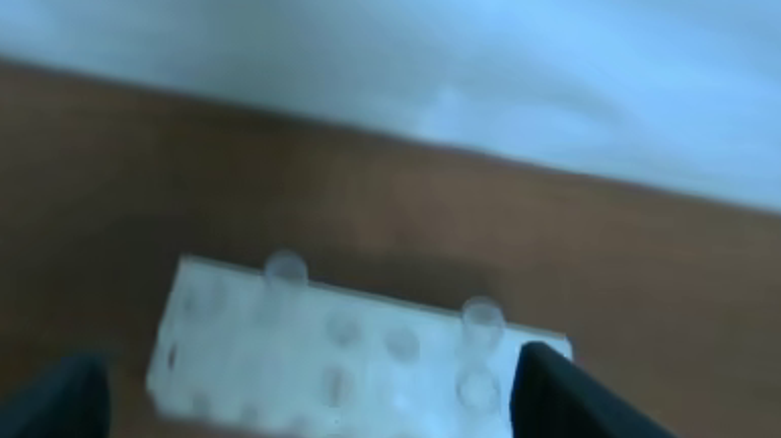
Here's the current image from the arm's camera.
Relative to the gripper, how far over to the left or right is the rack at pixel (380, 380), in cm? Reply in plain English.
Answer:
To line the gripper up with the rack at pixel (380, 380), it needs to move 2.2 centimeters right.
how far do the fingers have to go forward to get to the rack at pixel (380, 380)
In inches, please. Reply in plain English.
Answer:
The fingertips would draw even with the rack at pixel (380, 380) after a forward move of 5.2 inches.
